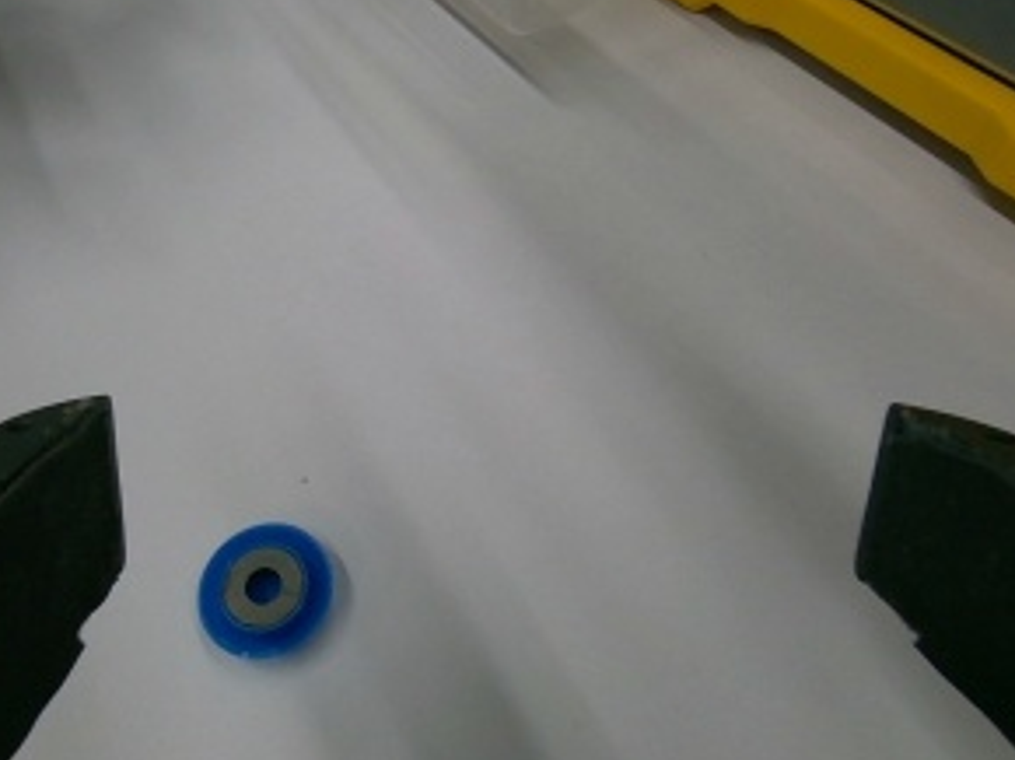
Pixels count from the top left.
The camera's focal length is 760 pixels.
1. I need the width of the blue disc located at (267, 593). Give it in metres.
Probably around 0.029 metres.
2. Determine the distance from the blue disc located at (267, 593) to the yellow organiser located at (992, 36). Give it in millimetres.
Somewhere around 238 millimetres.
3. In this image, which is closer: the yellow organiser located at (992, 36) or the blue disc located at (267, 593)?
Should be the blue disc.
